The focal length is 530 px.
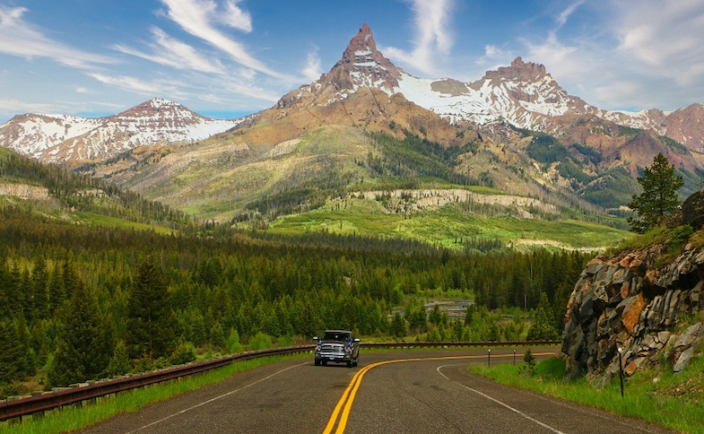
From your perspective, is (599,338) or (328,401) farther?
(599,338)

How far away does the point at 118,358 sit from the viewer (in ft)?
185

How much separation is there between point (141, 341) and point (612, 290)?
49052 mm

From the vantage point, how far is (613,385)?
21172mm

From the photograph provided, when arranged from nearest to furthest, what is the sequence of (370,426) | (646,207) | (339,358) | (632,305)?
(370,426) → (632,305) → (339,358) → (646,207)

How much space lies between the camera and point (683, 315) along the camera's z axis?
20453 mm

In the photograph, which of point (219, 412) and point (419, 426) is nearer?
point (419, 426)

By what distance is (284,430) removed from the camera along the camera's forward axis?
12.9m

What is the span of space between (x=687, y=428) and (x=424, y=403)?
790cm

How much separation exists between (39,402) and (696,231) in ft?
84.9

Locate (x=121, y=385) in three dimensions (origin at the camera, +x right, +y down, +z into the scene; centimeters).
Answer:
(-888, 648, 2025)

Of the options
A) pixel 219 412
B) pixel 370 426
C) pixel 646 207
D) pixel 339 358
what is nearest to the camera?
pixel 370 426

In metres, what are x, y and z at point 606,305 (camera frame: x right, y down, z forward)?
(12.96, 4.49, 26.73)

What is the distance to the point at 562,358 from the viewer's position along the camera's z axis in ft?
111

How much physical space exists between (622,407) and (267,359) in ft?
106

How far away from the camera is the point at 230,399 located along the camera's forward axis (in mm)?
19531

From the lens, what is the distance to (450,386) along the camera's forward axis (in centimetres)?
2548

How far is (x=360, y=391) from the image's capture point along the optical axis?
21.8m

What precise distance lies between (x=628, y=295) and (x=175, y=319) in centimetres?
4948

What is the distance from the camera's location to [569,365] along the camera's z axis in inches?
1193

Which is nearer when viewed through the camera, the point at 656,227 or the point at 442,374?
the point at 656,227

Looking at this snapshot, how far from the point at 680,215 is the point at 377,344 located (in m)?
49.0

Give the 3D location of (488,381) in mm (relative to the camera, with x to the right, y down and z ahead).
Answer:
(7787, 9401, 30016)
